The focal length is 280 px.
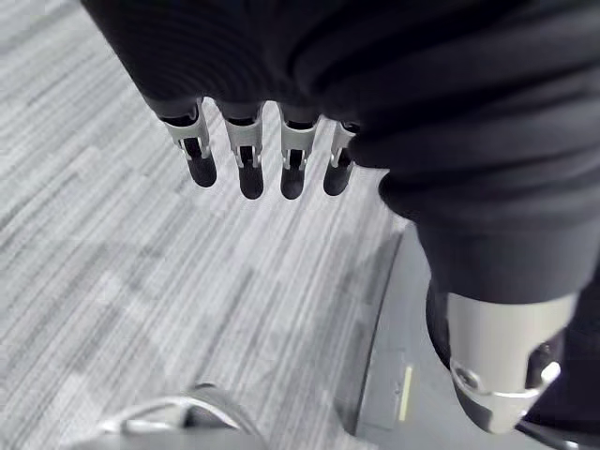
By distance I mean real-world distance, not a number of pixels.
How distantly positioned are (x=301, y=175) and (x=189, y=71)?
9.4 cm

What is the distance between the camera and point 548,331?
6.4cm

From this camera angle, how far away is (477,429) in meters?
0.377

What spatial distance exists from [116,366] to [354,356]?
1.507ft

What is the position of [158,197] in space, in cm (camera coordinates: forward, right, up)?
(61.1, -31.8, 8.0)

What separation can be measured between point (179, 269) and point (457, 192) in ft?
1.969

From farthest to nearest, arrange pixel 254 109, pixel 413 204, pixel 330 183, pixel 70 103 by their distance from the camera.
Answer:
pixel 70 103 > pixel 330 183 > pixel 254 109 > pixel 413 204

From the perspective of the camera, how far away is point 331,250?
2.354 ft

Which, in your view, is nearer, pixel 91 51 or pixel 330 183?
pixel 330 183

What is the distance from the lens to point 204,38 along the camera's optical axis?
5.6 centimetres

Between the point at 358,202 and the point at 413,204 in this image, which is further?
the point at 358,202

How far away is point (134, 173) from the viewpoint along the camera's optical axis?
610 millimetres

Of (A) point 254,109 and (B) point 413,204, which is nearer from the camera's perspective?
(B) point 413,204

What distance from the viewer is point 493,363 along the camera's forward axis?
0.241ft

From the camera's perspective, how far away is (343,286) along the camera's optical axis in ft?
2.271

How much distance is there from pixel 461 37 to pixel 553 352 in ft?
0.257

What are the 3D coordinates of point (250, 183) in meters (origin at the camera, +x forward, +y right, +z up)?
(0.167, -0.033, 0.030)

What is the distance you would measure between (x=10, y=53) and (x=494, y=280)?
3.169 feet

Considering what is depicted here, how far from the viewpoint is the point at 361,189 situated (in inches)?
32.54

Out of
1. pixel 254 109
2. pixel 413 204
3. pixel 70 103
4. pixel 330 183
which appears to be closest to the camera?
pixel 413 204

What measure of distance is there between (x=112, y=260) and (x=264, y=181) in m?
0.368

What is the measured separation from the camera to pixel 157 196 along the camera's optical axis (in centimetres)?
61.0

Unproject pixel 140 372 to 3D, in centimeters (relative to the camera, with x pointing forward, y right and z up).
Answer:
(49.4, -28.9, -24.0)
